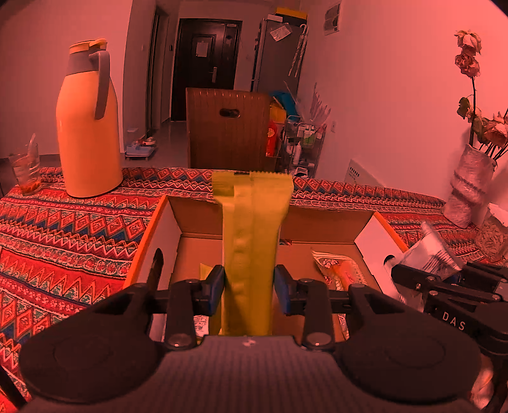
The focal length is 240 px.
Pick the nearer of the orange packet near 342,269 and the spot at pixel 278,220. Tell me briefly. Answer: The spot at pixel 278,220 is closer to the camera.
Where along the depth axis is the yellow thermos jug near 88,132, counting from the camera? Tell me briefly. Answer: Approximately 34.1 centimetres.
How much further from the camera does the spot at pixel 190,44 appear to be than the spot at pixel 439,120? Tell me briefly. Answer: by 284.8 centimetres
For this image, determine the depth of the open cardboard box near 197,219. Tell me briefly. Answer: Maybe 33.3 centimetres.
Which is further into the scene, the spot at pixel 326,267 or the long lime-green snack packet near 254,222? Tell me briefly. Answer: The farther one is the spot at pixel 326,267.
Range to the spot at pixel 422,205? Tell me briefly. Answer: It's about 58.8 centimetres away.
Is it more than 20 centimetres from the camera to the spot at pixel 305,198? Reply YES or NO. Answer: YES
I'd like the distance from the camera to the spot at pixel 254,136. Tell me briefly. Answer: Somewhere near 107.0 centimetres.
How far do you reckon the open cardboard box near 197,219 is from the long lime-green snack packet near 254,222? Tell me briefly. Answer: I'd say 20.2 centimetres.
